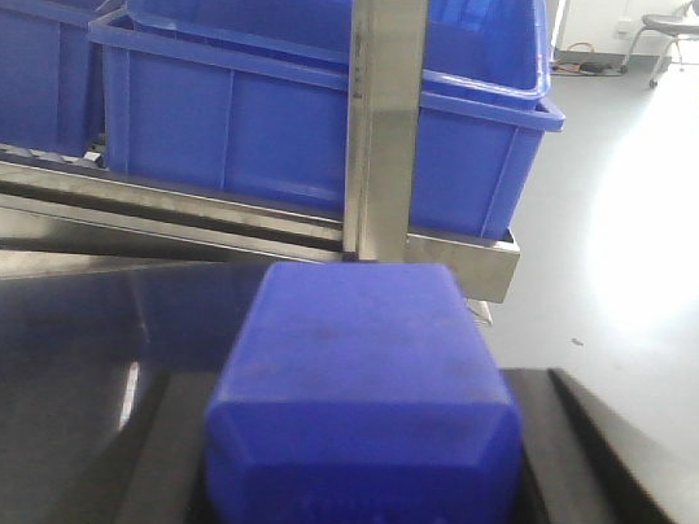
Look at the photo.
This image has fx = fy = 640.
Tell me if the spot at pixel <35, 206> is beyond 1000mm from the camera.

no

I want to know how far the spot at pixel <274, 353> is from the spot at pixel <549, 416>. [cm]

4.1

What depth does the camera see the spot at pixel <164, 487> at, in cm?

8.1

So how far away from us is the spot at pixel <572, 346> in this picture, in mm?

1707

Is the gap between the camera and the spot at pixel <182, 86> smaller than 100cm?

yes

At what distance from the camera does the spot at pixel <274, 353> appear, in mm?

92

